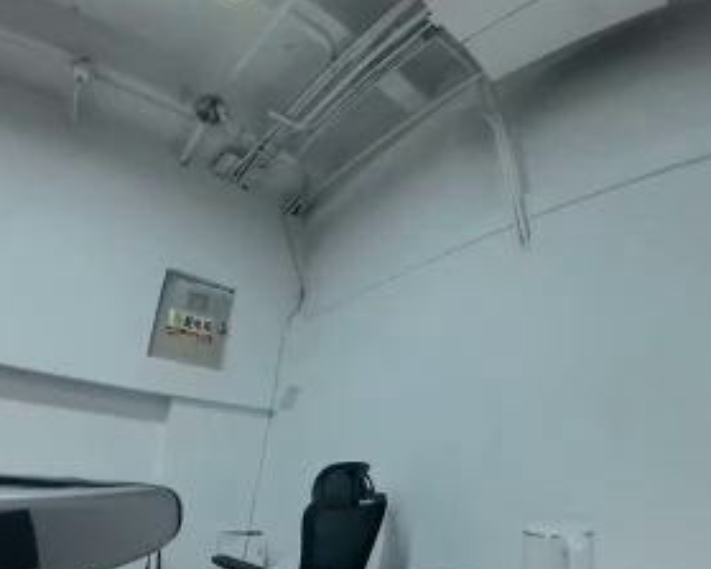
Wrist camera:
Prompt: At what distance from the camera does the kettle at 559,560 appear? Give it in cm. No need to be exact. Tell me briefly.
Response: Roughly 41 centimetres.

Prompt: how far between the kettle at 559,560 and pixel 340,325
Give it in cm. No need to be exact. Tell me briefly.
Response: Around 179 centimetres.

Prompt: Depth to pixel 623,332, please. Give it in cm. No need to be exact. Tell me briefly.
Response: That's 96 centimetres.

Prompt: Camera distance of pixel 352,526? Give it in cm. No need to be exact. Tell me briefly.
Response: 118 centimetres from the camera.

Prompt: What's the distance from my viewpoint to pixel 131,141? Give it in cm. No need to be exact. Tell me briefly.
Response: It's roughly 232 centimetres from the lens.

Prompt: What is the depth value of pixel 340,325? Give it in cm. No need to be exact. Tell me briefly.
Response: It's roughly 215 centimetres from the lens.

